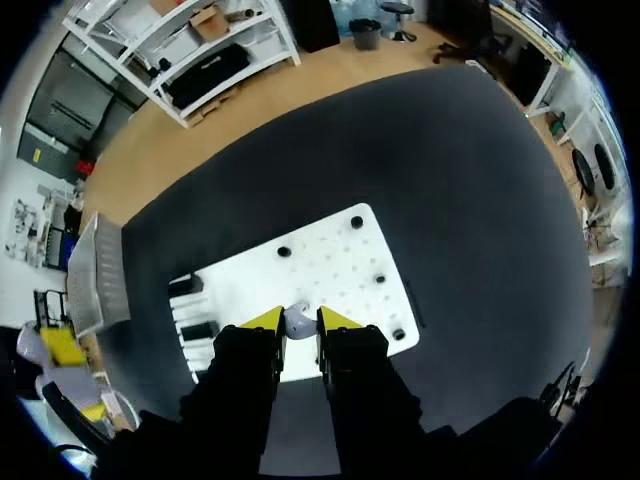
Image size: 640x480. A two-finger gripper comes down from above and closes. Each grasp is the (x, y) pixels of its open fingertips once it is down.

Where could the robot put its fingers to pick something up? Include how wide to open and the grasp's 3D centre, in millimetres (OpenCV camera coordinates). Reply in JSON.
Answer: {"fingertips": [[187, 272], [194, 302]], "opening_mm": 42, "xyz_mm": [-156, 73, 245]}

